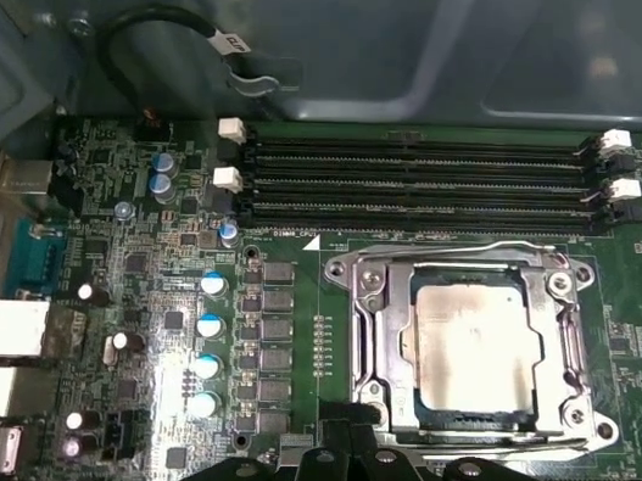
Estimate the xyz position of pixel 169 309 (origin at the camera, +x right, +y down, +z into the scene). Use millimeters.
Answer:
(-56, 26, 177)

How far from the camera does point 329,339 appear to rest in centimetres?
17.6

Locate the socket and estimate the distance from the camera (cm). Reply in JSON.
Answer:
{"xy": [464, 350], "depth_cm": 16.9}

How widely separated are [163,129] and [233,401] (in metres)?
0.112

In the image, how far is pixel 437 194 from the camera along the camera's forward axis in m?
0.191

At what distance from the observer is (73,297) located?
176mm

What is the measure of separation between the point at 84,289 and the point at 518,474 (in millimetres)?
144

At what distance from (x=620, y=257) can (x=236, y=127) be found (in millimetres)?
158

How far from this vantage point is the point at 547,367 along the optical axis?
16.9 cm

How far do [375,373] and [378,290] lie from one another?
0.096 ft

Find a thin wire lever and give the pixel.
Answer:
(464,247)

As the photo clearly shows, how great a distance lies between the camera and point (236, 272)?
7.17 inches

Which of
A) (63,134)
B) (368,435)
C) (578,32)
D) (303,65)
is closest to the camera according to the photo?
(368,435)

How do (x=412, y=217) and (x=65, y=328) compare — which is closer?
(x=65, y=328)

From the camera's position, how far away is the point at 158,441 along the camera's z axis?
0.164 meters

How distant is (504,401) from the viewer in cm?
16.4

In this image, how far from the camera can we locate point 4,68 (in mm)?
127

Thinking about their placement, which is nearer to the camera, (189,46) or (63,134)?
(189,46)

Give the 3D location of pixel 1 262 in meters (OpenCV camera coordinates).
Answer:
(-0.109, 0.007, 0.163)
